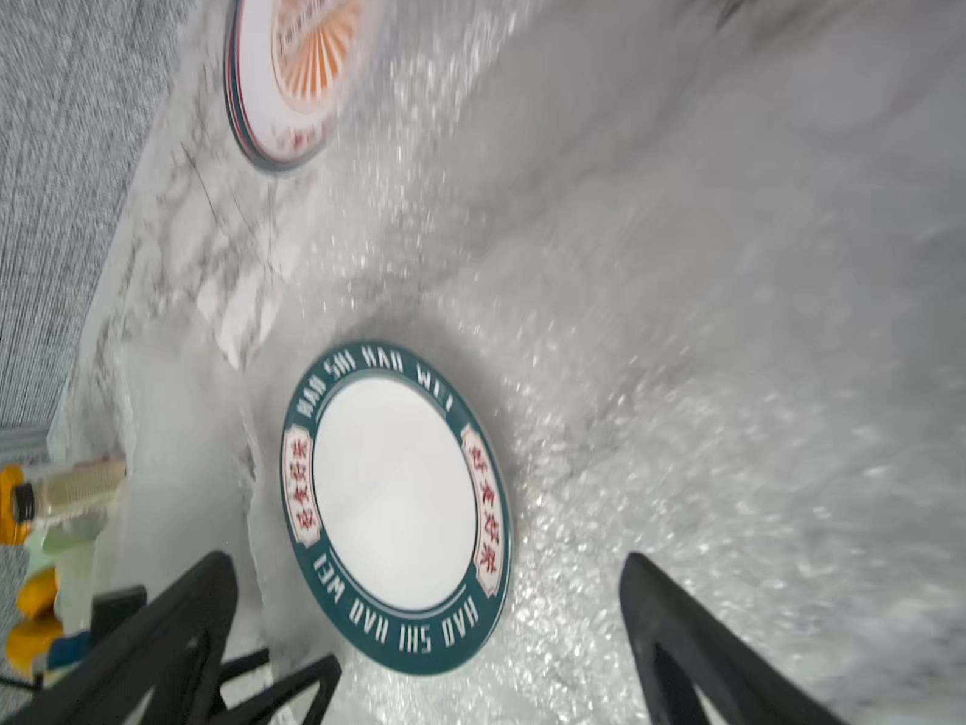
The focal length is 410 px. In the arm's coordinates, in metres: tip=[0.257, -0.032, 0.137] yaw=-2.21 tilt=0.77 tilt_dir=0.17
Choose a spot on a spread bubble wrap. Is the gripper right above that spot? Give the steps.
Spread bubble wrap: at (616, 474)
Where the gripper would land: (575, 477)
Offset right in the image ≈ 0.017 m
Offset up in the image ≈ 0.004 m
Image right, in the arm's axes = (cos(yaw), sin(yaw)) = (cos(-2.21), sin(-2.21)) = (-0.597, -0.803)
Image up, in the arm's axes = (-sin(yaw), cos(yaw)) = (0.803, -0.597)
Move = offset right × image right + offset up × image up = 0.017 × (-0.597, -0.803) + 0.004 × (0.803, -0.597) = (-0.007, -0.016) m
Goal = tip + move = (0.257, -0.032) + (-0.007, -0.016) = (0.250, -0.048) m
Distance to move = √((-0.007)² + (-0.016)²) = 0.017 m
Lined up (within 0.02 m)? 0.017 < 0.02, so yes
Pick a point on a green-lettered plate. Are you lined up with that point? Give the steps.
Green-lettered plate: at (397, 499)
Where the gripper would land: (575, 477)
Offset right in the image ≈ -0.112 m
Offset up in the image ≈ -0.029 m
Image right, in the arm's axes = (cos(yaw), sin(yaw)) = (cos(-2.21), sin(-2.21)) = (-0.597, -0.803)
Image up, in the arm's axes = (-sin(yaw), cos(yaw)) = (0.803, -0.597)
Move = offset right × image right + offset up × image up = -0.112 × (-0.597, -0.803) + (-0.029) × (0.803, -0.597) = (0.044, 0.107) m
Goal = tip + move = (0.257, -0.032) + (0.044, 0.107) = (0.301, 0.075) m
Distance to move = √(0.044² + 0.107²) = 0.116 m
Lined up (within 0.02 m)? 0.116 ≥ 0.02, so no
